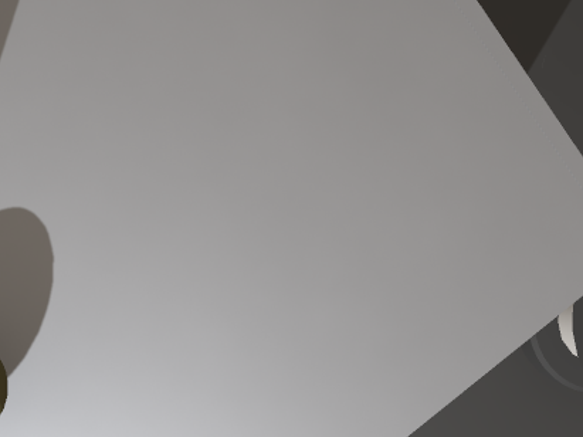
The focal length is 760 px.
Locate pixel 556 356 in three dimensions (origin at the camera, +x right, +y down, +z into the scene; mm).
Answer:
(223, 116, 640)

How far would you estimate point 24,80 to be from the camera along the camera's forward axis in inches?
12.12

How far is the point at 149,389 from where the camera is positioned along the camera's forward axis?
312mm

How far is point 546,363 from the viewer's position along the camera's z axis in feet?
2.098

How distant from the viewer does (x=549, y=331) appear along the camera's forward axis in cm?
63.9

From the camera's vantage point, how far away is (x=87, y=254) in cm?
31.0

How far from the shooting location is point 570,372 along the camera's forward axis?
64.1 centimetres

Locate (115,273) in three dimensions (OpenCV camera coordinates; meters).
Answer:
(-0.070, 0.022, 0.311)

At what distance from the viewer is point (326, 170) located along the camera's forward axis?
32.3cm

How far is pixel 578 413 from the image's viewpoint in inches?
26.69

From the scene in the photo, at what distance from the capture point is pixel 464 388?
0.329 meters
